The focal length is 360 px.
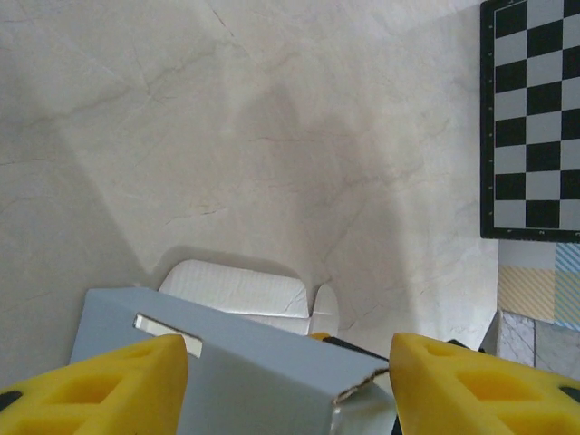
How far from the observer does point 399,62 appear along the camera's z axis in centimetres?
36.2

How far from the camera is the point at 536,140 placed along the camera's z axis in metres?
0.49

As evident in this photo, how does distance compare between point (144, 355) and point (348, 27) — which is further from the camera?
point (348, 27)

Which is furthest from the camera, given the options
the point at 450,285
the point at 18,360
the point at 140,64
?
the point at 450,285

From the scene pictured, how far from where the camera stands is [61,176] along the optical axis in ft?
0.50

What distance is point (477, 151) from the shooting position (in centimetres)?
53.3

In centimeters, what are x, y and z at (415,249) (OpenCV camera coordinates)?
(14.5, 3.4, 39.4)

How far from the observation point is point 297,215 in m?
0.26

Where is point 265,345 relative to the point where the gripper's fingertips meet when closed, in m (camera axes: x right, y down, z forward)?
(-0.007, 0.006, 0.022)

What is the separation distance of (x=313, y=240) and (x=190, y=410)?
0.18 metres

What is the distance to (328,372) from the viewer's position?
0.317 feet

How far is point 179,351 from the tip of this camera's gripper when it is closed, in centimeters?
2.7

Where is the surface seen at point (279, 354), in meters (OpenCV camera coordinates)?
(-0.002, 0.041, 0.107)

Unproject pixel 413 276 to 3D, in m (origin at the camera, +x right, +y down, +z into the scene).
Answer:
(0.143, 0.065, 0.393)

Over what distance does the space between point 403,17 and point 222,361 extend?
389 millimetres

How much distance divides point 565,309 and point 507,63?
42.2cm

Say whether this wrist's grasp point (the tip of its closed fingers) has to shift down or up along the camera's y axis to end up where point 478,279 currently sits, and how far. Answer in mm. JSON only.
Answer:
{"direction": "down", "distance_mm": 60}

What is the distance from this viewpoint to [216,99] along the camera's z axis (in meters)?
0.21

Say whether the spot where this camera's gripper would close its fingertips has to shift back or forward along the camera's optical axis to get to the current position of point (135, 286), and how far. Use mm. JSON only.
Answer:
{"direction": "forward", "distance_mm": 85}

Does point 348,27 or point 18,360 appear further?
point 348,27

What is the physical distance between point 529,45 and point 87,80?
1.880 feet

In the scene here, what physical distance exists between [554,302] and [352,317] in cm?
51.5

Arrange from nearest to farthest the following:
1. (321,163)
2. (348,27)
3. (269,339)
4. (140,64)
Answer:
1. (269,339)
2. (140,64)
3. (321,163)
4. (348,27)

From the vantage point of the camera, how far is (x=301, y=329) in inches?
10.43

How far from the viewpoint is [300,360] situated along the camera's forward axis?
104 mm

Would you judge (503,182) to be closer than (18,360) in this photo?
No

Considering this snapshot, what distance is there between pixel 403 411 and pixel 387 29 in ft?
1.16
